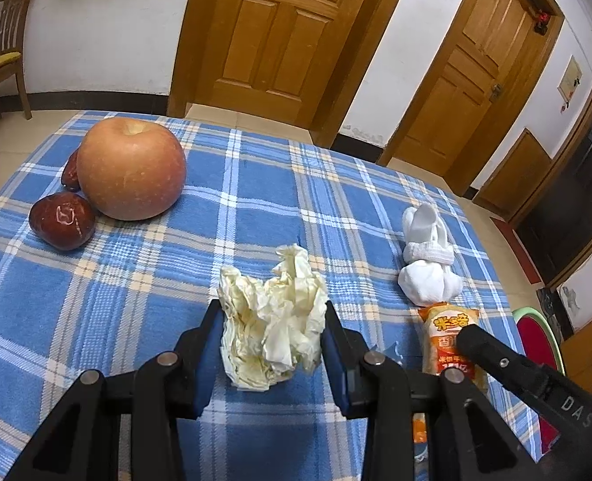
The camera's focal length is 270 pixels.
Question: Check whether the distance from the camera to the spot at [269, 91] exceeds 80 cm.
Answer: Yes.

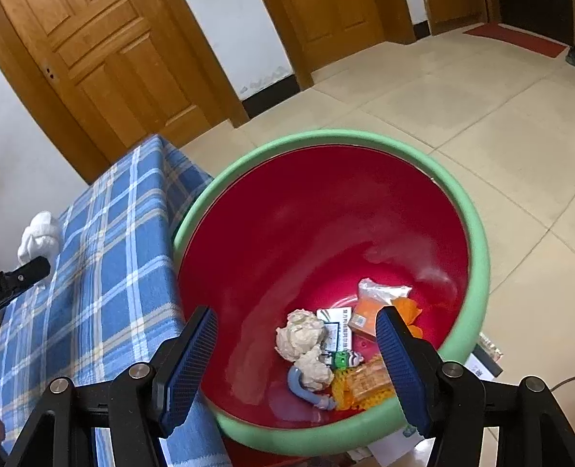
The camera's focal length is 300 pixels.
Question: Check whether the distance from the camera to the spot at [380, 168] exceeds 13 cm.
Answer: Yes.

